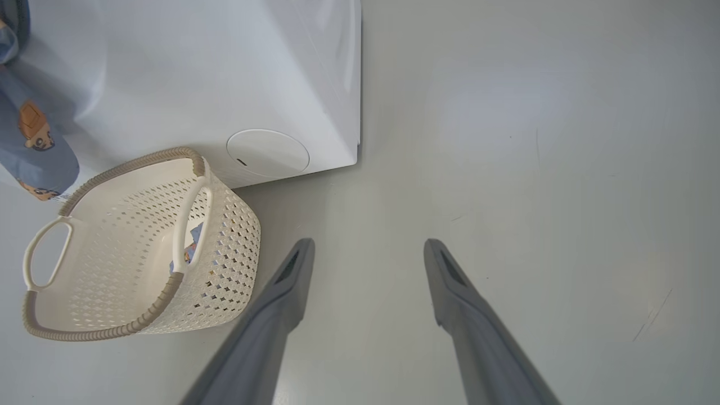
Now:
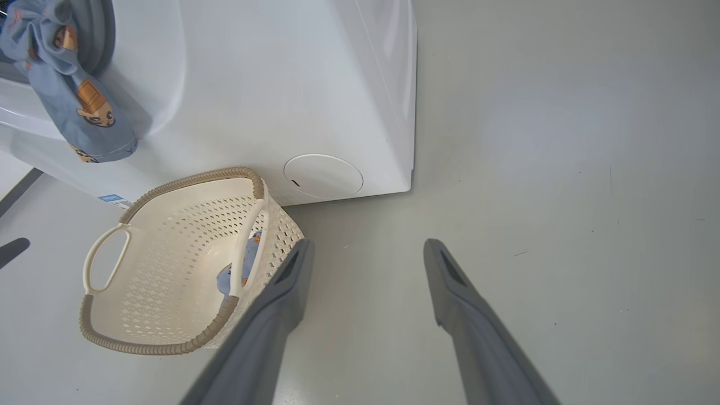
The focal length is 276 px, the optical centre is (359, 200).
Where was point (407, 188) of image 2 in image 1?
[353, 162]
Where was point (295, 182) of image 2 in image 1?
[240, 161]
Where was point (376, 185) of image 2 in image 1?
[322, 160]
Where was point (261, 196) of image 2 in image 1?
[201, 173]
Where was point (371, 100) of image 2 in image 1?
[302, 70]
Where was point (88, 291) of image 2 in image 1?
[30, 288]
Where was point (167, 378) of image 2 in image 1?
[125, 370]
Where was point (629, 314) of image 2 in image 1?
[551, 260]
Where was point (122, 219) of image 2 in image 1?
[62, 212]
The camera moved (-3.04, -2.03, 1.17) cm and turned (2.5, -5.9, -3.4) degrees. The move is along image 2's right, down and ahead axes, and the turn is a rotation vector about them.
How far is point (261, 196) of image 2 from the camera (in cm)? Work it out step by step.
Match in image 1: (201, 173)
Lens distortion: small
With the camera's turn undone = (201, 173) rotated by (-2.5, 5.9, 3.4) degrees = (239, 178)
Shift in x = 239 - 261 = -22 px
Pixels from centre = 239 - 359 = -120 px
Depth = (focal length · move right - pixels from centre · move ahead) / shift = (276 · (-3.04) - (-120) · 1.17) / (-22) = (-839.04 - (-140.4)) / (-22) = -698.64 / (-22) = 31.8 cm
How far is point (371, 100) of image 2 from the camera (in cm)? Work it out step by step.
Match in image 1: (302, 70)
Lens distortion: small
With the camera's turn undone = (302, 70) rotated by (-2.5, 5.9, 3.4) degrees = (339, 84)
Shift in x = 339 - 371 = -32 px
Pixels from centre = 339 - 359 = -20 px
Depth = (focal length · move right - pixels from centre · move ahead) / shift = (276 · (-3.04) - (-20) · 1.17) / (-32) = (-839.04 - (-23.4)) / (-32) = -815.64 / (-32) = 25.5 cm
